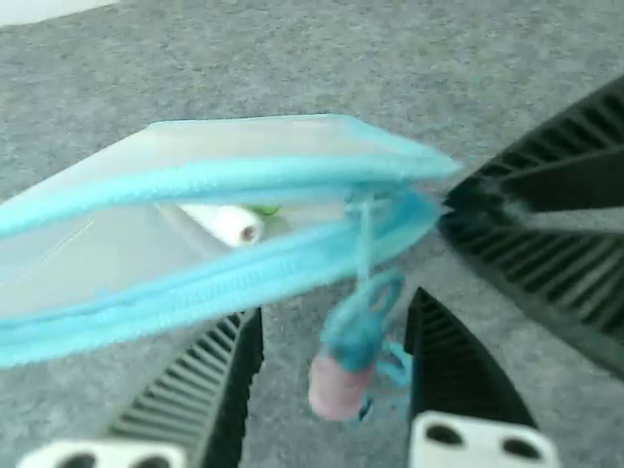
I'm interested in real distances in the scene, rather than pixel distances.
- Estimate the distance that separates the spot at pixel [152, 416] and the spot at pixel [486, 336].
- 0.166 metres
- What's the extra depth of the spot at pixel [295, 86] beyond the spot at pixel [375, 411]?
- 0.075 metres
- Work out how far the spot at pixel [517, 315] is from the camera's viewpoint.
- 0.209 metres
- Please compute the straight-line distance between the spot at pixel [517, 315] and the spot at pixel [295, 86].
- 0.180 metres
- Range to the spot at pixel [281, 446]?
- 0.196 metres
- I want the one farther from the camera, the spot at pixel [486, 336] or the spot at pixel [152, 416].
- The spot at pixel [486, 336]
